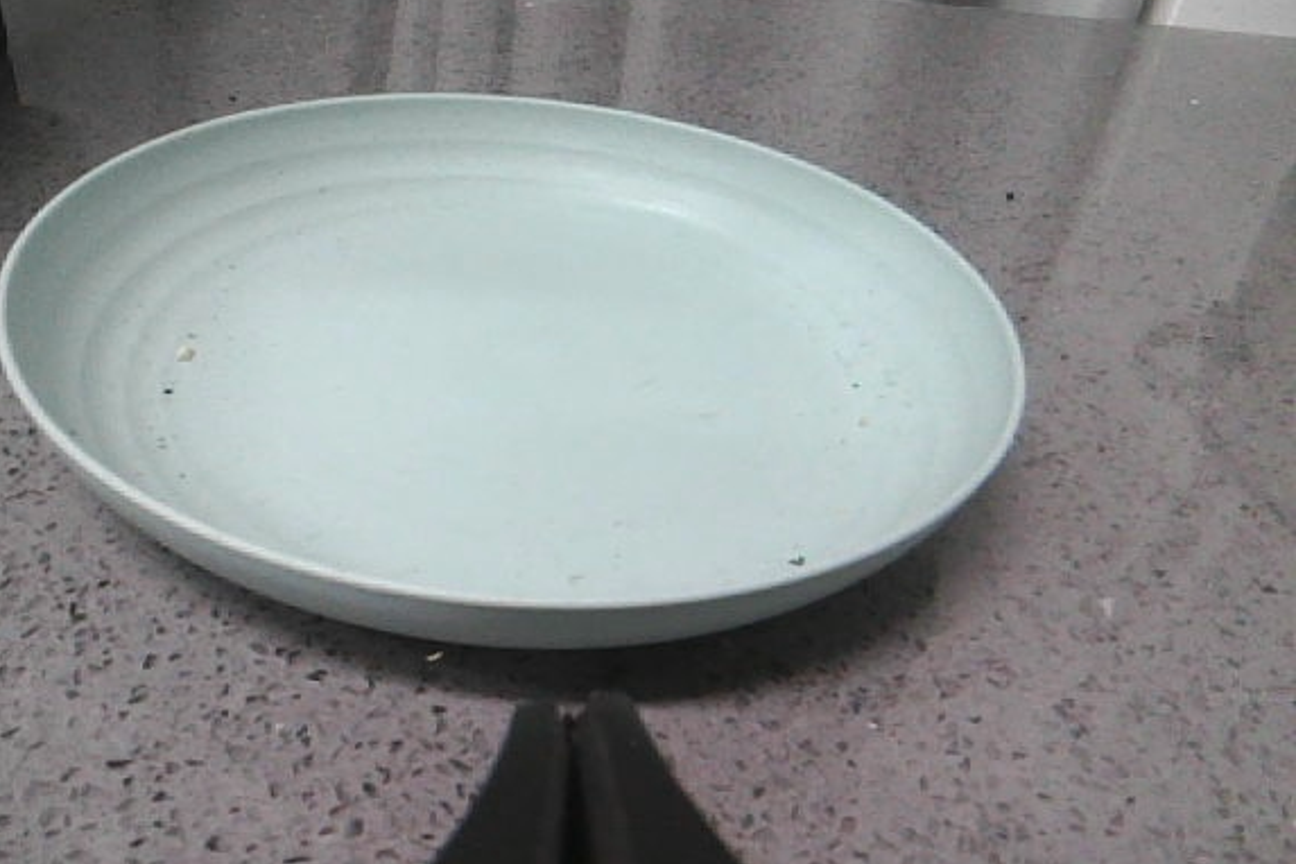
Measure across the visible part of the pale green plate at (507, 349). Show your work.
Actual span ≈ 18.2 cm
Edge pixels: (5, 372), (1023, 372)
Span in the image = 1023 − 5 = 1018 px
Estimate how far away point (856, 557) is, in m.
0.169
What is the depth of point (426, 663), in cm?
18.0
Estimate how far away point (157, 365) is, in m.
0.231
